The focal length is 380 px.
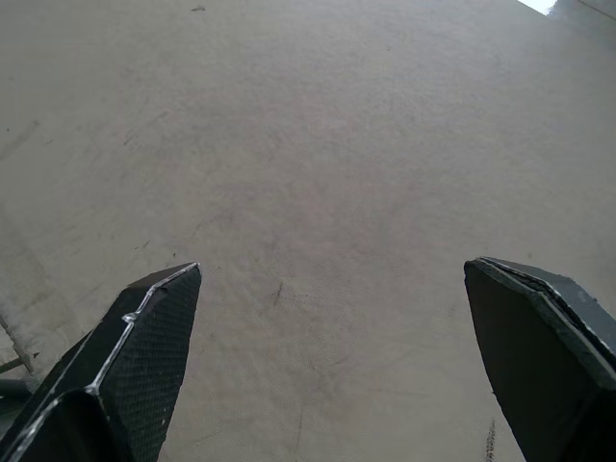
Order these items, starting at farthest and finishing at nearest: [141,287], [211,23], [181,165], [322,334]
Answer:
1. [211,23]
2. [181,165]
3. [322,334]
4. [141,287]

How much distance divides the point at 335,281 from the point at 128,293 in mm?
94

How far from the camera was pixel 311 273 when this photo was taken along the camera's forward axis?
0.158 m

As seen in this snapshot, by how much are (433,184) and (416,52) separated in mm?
111

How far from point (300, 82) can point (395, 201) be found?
0.095m

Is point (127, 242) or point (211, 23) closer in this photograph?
point (127, 242)

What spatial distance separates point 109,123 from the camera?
195 mm

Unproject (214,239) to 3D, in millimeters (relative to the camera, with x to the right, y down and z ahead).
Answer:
(-38, 3, 164)

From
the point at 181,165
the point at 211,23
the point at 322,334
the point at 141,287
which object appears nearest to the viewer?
the point at 141,287

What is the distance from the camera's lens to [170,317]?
82 millimetres

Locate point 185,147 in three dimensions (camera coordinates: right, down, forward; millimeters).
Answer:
(-59, -42, 190)

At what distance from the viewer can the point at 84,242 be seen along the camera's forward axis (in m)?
0.158

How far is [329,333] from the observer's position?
14.5 cm

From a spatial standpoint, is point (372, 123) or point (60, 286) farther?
point (372, 123)

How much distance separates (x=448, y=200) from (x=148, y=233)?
5.57 inches

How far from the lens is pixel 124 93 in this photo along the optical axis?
0.681 ft

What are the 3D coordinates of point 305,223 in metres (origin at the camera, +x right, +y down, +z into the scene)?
(0.001, -0.003, 0.171)

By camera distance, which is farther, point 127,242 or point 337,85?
point 337,85

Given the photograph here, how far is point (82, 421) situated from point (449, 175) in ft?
0.613

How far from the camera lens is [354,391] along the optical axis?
134mm

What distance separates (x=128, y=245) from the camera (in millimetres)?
159

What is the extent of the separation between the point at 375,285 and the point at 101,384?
0.117m

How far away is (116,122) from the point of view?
0.642ft
